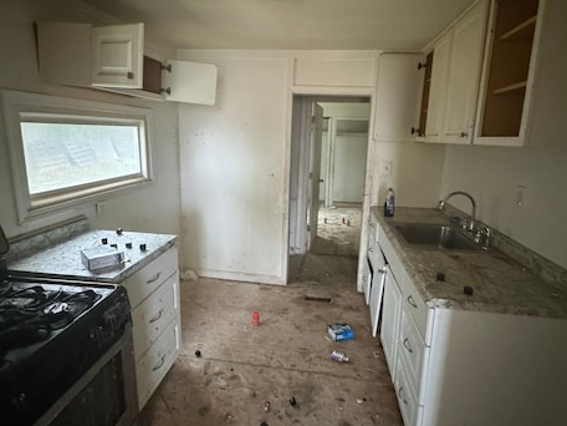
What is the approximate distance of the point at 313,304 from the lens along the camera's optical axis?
310cm

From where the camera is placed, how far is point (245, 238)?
345 cm

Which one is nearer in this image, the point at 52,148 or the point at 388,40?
the point at 52,148

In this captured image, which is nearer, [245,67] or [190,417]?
[190,417]

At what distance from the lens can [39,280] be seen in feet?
4.78

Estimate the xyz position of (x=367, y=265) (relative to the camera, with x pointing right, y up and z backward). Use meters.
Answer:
(0.82, -0.50, -3.15)

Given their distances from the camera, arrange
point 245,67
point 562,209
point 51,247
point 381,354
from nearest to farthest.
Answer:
point 562,209, point 51,247, point 381,354, point 245,67

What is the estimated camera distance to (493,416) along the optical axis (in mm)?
1435

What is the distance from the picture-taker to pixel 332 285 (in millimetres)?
3493

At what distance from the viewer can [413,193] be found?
3.06 meters

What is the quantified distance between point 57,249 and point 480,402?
2.24 metres

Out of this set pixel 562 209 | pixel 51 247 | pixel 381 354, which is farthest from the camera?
pixel 381 354

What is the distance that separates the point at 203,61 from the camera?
3075 mm

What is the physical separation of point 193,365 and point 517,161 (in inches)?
96.0

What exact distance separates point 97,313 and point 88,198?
1.18 meters

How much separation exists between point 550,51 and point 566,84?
14 centimetres

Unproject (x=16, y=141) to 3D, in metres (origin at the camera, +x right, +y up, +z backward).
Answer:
(-1.37, 0.37, -1.63)

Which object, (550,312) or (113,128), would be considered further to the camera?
(113,128)

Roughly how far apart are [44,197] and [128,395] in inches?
48.3

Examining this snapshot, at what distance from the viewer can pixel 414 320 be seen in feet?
5.31

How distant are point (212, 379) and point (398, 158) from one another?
7.87 ft

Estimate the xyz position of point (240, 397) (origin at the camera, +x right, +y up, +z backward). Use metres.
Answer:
(-0.26, -1.12, -2.02)

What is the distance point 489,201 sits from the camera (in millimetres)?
2157
